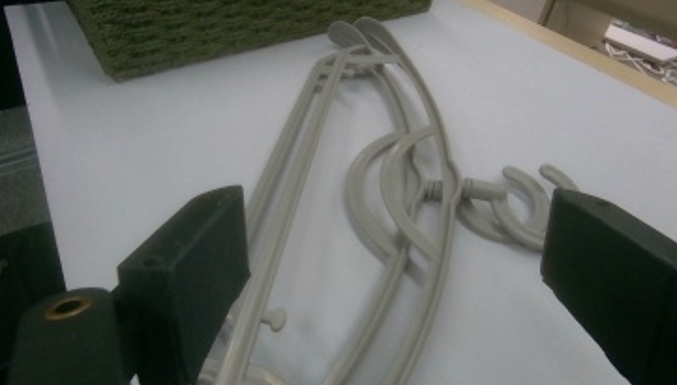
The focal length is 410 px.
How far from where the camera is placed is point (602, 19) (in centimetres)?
177.9

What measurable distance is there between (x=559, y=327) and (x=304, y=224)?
0.151m

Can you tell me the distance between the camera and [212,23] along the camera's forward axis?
364 millimetres

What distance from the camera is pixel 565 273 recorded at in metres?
0.090

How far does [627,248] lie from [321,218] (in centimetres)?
19.2

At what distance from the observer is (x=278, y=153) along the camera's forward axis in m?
0.292

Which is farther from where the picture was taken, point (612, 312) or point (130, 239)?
point (130, 239)

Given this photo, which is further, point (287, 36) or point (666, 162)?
point (287, 36)

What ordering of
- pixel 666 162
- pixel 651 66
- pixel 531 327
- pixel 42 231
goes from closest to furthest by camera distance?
1. pixel 531 327
2. pixel 666 162
3. pixel 42 231
4. pixel 651 66

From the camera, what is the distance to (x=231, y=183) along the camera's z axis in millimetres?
272

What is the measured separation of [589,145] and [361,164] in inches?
7.52

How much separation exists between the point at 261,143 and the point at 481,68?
239 mm

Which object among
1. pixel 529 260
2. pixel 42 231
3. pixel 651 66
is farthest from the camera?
pixel 651 66

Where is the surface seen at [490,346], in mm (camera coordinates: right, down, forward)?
(75, 76, 199)

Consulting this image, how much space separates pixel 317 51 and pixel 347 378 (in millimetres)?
317

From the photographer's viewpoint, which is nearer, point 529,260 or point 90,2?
point 529,260

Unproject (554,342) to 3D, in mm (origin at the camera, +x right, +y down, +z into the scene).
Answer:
(109, 76, 201)

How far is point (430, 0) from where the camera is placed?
1.599 ft

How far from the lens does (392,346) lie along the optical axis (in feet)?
0.650

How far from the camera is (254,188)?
0.270 meters

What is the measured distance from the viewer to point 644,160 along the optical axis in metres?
0.308

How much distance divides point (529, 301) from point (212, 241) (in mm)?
194

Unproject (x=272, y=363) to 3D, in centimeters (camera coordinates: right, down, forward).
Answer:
(-3.0, 7.9, 19.1)
